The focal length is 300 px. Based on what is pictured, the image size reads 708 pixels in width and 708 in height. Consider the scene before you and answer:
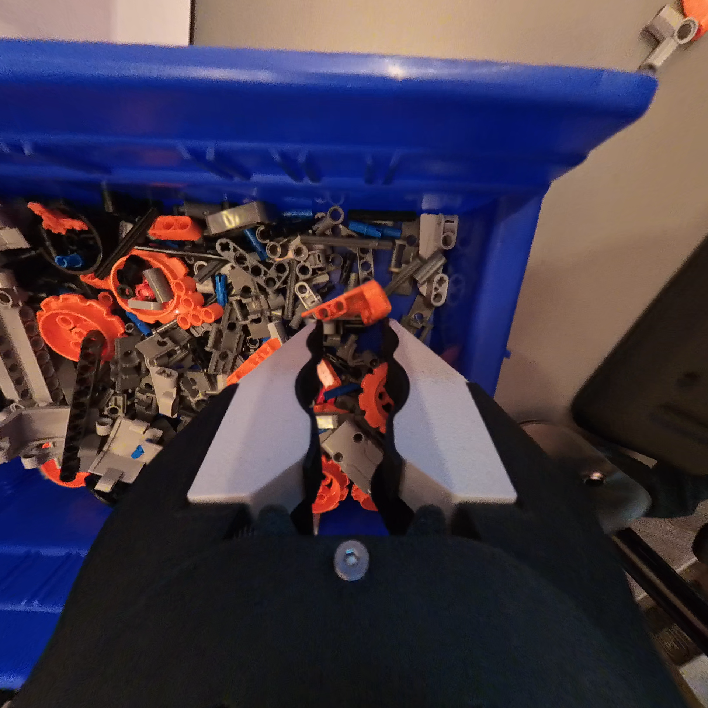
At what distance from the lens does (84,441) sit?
0.552 ft

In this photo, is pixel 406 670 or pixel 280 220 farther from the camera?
pixel 280 220

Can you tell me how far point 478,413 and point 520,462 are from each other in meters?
0.016

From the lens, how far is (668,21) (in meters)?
0.114

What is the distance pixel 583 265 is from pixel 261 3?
0.186m

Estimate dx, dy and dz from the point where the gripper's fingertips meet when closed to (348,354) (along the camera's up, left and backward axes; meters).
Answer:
(-0.016, 0.003, -0.012)

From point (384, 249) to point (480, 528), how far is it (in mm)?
127

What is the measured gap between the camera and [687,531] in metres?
1.168

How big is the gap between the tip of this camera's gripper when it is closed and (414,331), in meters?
0.035

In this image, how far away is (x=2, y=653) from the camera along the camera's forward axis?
0.135 meters

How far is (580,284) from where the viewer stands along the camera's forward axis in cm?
15.8

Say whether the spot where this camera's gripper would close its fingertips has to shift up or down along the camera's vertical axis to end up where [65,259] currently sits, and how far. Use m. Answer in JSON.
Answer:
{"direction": "up", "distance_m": 0.027}

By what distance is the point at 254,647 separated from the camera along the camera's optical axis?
4.1cm

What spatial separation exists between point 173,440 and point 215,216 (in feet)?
0.330

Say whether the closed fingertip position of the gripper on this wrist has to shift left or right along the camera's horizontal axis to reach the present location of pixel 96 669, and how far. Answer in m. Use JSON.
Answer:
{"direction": "left", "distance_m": 0.034}

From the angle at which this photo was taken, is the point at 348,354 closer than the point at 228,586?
No

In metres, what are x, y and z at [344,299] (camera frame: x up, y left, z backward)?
(0.025, 0.004, -0.137)

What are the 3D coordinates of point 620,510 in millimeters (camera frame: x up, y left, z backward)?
(-100, -169, -188)

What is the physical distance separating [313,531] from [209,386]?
10.8 centimetres

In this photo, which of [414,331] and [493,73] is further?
[414,331]

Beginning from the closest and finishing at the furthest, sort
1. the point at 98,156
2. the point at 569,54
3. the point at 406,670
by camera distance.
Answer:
the point at 406,670 → the point at 98,156 → the point at 569,54

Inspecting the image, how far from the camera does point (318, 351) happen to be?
0.397 feet

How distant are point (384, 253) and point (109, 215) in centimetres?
13.4

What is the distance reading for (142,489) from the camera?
0.064m

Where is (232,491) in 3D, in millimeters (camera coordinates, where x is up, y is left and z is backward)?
(-29, 26, -64)

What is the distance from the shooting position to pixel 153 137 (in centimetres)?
7.1

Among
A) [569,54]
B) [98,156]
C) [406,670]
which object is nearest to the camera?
[406,670]
